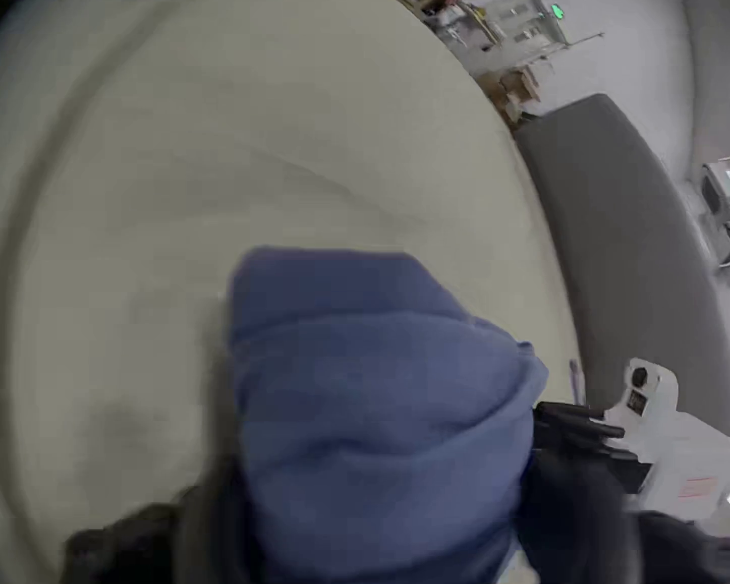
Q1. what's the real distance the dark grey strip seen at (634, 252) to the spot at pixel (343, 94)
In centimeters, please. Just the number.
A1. 91.5

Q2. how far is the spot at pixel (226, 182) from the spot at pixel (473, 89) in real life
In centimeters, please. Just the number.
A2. 97.7

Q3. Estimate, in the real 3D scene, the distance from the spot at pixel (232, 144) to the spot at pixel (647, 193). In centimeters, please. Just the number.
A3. 109.7

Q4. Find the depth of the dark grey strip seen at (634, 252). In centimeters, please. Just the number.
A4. 60.1

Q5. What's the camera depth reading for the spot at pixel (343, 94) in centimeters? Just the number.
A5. 20.5

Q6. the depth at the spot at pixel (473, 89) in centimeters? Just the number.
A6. 75.5

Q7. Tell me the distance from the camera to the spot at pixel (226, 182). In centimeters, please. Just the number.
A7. 11.8

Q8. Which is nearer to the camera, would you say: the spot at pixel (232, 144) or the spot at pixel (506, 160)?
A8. spot at pixel (232, 144)

